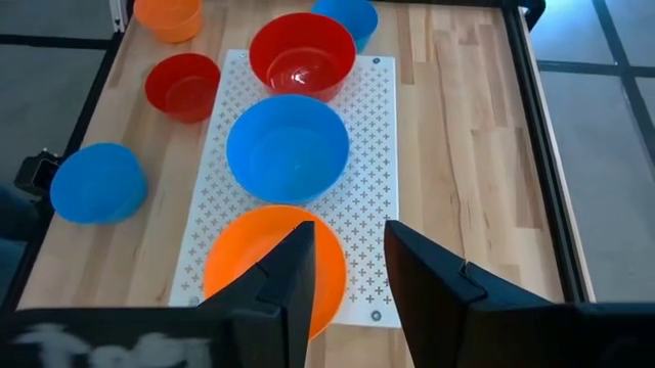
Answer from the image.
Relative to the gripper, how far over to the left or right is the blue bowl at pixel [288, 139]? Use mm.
Should be 53 mm to the left.
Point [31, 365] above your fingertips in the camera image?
Nope.
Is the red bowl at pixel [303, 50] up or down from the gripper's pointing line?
In the end effector's frame, pointing straight at the red bowl at pixel [303, 50] requires the gripper to move up.
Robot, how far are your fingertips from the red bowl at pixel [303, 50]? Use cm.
Estimated at 36.3 cm.
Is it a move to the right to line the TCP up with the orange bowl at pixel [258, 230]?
nope
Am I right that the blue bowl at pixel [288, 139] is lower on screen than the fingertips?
Nope.
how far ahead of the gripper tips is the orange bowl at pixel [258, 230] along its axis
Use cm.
The orange bowl at pixel [258, 230] is 17.5 cm ahead.
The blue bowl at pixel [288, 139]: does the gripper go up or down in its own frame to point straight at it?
In the end effector's frame, the vertical direction toward the blue bowl at pixel [288, 139] is down.
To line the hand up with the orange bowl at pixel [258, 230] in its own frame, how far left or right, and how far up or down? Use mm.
To line the gripper up with the orange bowl at pixel [258, 230] in its own frame, it should move 73 mm to the left and 93 mm down.
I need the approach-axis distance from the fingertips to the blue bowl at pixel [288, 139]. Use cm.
Still 26.2 cm.
